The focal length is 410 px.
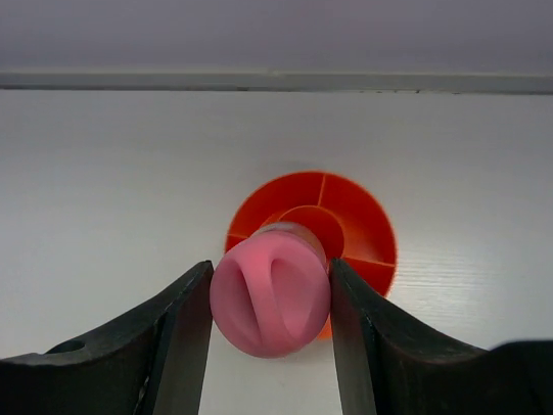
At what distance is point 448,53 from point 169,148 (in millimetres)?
359

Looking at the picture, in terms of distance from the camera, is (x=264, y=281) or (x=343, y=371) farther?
(x=264, y=281)

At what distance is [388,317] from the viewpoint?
92 mm

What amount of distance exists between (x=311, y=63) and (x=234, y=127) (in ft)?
0.436

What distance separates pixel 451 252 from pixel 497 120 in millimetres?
172

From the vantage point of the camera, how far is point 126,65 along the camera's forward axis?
1.923 feet

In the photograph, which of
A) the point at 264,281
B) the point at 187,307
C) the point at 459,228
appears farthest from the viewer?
the point at 459,228

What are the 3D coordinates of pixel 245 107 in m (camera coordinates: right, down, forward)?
(-0.039, -0.126, 0.517)

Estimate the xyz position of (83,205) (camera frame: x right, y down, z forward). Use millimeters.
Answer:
(-237, -2, 500)

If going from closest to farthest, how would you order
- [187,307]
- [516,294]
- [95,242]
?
1. [187,307]
2. [516,294]
3. [95,242]

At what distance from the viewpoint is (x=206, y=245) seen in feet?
1.500

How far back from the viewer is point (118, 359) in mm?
66

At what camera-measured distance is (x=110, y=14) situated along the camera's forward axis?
1.665 feet

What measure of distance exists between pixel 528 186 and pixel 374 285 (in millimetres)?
225

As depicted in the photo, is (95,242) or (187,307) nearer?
(187,307)

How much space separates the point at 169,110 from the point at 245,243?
0.432 meters

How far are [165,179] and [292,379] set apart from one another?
0.900 feet

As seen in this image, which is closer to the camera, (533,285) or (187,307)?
(187,307)

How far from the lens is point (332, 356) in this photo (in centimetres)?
39.6

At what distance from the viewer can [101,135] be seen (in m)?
0.535

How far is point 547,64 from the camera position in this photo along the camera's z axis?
468 millimetres

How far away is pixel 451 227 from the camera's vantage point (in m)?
0.424

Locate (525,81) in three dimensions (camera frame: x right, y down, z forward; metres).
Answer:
(0.300, -0.152, 0.478)
